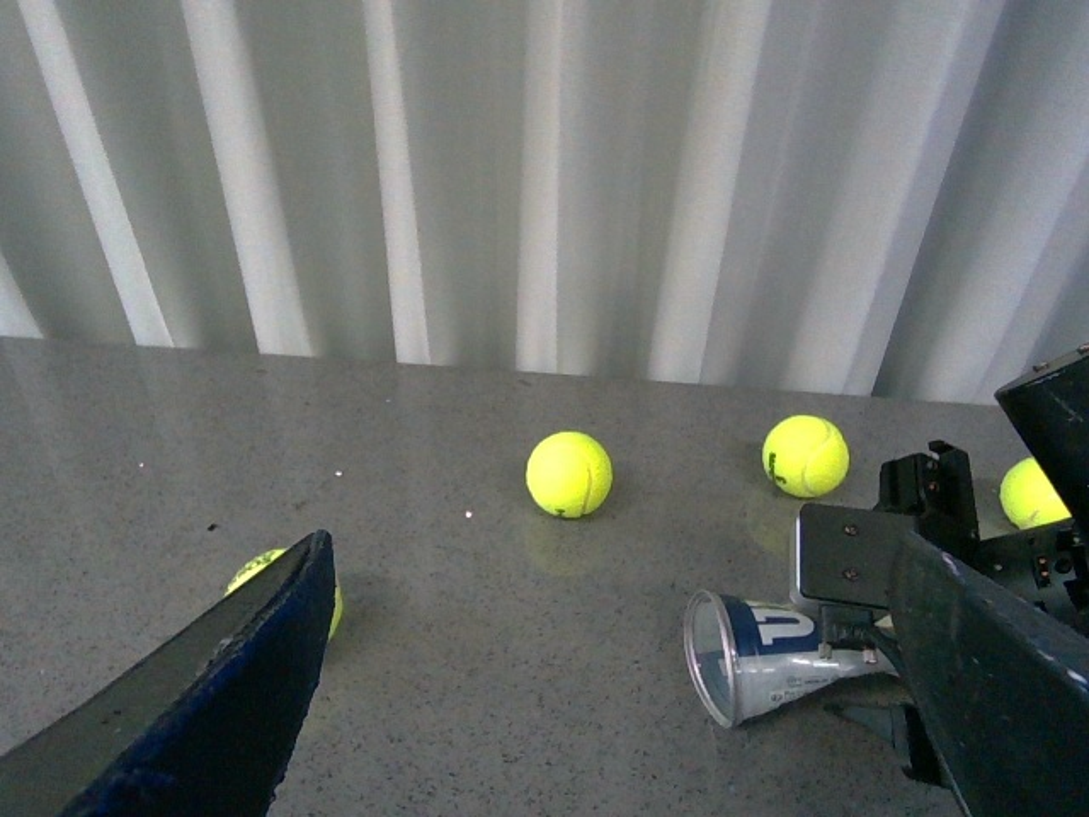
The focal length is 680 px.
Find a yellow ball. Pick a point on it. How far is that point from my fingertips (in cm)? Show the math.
Where the fingertips would meet: pixel (603, 562), depth ≈ 10.2 cm
Yellow ball: pixel (569, 468), depth ≈ 51.7 cm
Ahead = object depth − fingertip depth = 51.7 − 10.2 = 41.5 cm
Right of the fingertips ≈ 1.1 cm
Down from the fingertips ≈ 1.7 cm
Distance = √(ahead² + right² + down²) = √(41.5² + 1.1² + 1.7²) = 41.5 cm
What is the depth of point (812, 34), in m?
0.57
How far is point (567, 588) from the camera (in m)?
0.48
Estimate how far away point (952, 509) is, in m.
0.29
